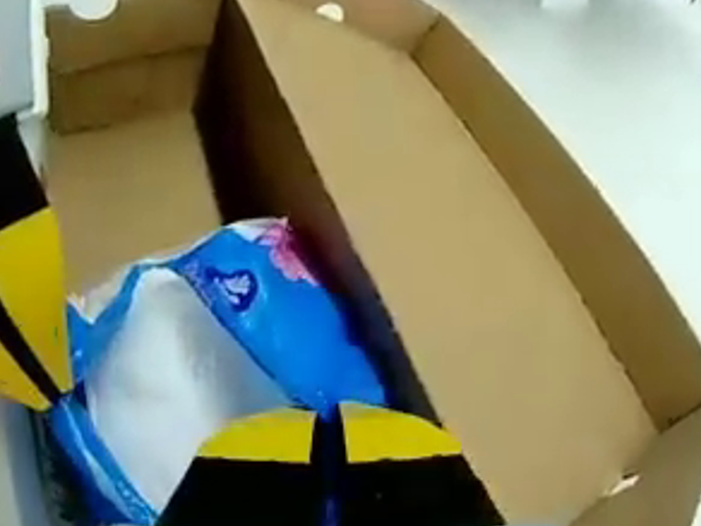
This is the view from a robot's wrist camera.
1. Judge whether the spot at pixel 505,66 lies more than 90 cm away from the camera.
No.
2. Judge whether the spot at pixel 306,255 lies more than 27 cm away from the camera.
No.
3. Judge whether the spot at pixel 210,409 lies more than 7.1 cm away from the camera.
Yes.
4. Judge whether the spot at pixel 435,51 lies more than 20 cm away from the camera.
Yes.
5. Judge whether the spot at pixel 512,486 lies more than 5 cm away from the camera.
Yes.
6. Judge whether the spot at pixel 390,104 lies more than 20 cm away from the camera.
Yes.
